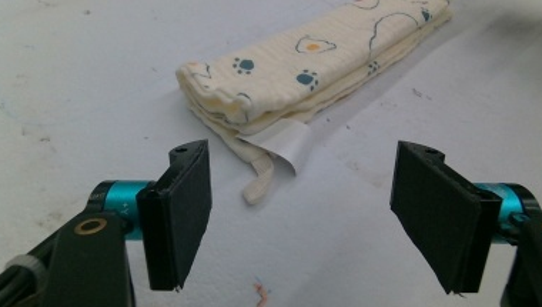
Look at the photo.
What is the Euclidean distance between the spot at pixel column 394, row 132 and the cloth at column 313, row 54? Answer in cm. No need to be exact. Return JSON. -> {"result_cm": 8}
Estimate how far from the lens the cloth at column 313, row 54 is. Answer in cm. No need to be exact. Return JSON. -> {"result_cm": 21}
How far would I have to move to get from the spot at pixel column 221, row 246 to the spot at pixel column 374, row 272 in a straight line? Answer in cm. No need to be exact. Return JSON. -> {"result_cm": 8}
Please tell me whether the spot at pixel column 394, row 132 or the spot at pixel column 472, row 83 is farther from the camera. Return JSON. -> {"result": "spot at pixel column 472, row 83"}
